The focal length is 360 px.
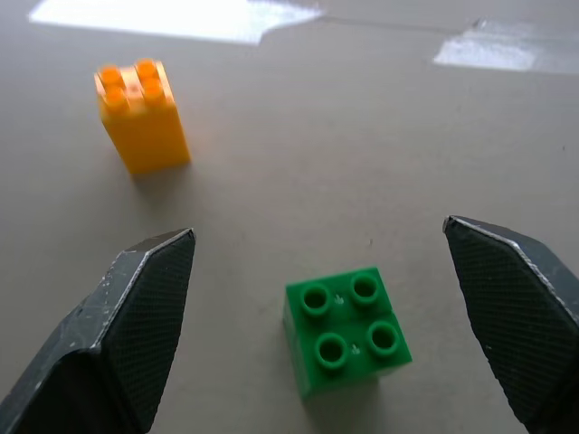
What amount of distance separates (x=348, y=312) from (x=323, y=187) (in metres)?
0.078

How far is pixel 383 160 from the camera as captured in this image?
0.187 m

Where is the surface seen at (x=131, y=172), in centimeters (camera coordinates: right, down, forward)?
(-7.9, -2.3, 17.7)

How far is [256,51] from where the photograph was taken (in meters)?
0.242

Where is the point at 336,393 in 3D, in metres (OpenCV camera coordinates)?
(0.016, 0.061, 0.124)

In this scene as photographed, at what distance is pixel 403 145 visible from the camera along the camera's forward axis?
19.4 cm

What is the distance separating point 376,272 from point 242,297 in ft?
0.177

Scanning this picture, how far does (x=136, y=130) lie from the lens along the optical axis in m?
0.160

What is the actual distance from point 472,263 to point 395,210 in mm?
84

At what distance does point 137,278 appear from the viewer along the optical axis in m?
0.068

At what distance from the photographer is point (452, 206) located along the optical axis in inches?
6.72

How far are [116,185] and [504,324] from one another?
169mm

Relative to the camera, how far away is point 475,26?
0.874 ft

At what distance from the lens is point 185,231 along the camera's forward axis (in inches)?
3.76

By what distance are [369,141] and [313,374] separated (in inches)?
5.20

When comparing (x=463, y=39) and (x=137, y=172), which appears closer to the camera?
(x=137, y=172)

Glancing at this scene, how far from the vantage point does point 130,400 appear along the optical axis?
0.062 m

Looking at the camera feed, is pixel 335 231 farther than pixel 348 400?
Yes

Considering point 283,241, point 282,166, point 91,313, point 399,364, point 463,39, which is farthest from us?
point 463,39

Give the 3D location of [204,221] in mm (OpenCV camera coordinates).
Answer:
(-39, 2, 164)

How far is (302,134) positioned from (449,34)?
0.154 meters

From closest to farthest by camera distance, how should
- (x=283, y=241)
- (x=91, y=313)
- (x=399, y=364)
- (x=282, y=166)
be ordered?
(x=91, y=313) < (x=399, y=364) < (x=283, y=241) < (x=282, y=166)

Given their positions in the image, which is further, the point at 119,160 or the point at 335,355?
the point at 119,160
